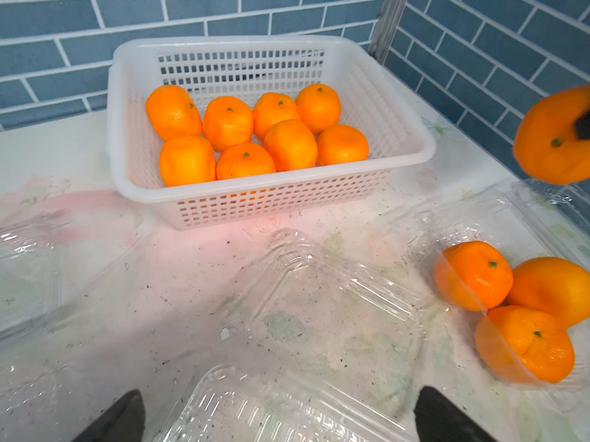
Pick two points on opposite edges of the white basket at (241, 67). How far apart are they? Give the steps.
Real span ≈ 34.6 cm
Edges: (108, 136), (422, 123)
Span in the image = √((422 − 108)² + (136 − 123)²) = 314 px
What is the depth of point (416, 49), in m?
0.595
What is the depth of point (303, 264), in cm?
33.9
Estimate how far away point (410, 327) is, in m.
0.314
